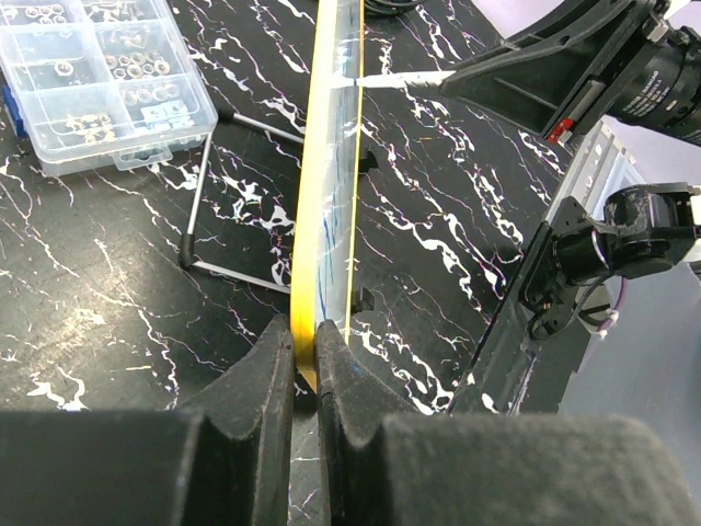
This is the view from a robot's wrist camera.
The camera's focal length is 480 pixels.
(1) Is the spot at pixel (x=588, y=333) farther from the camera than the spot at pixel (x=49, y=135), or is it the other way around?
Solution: The spot at pixel (x=588, y=333)
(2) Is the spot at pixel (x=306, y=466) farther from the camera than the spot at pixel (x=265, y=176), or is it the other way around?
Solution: The spot at pixel (x=265, y=176)
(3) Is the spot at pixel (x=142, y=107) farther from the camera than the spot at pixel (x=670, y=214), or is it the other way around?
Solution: The spot at pixel (x=670, y=214)
